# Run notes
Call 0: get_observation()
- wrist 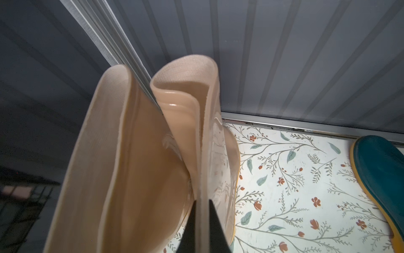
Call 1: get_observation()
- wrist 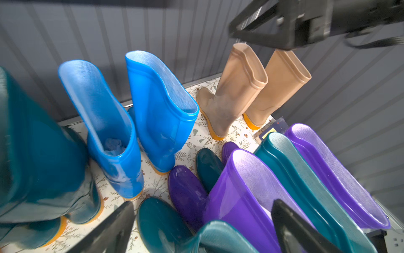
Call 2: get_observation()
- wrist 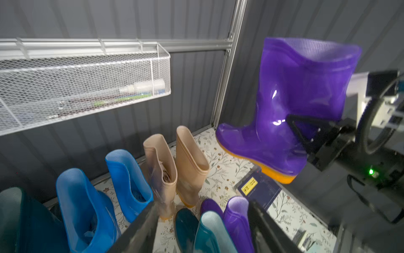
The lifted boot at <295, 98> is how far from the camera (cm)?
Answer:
25.6 centimeters
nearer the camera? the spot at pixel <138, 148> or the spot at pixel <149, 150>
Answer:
the spot at pixel <149, 150>
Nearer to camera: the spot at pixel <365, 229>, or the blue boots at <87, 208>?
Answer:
the blue boots at <87, 208>
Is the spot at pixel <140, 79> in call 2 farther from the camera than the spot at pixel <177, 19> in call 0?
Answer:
yes
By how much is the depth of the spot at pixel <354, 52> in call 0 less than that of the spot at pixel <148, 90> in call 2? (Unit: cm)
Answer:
19.3 centimeters
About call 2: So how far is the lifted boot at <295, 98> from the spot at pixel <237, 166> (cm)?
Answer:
51.2 centimeters
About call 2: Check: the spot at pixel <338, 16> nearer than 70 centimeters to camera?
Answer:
yes
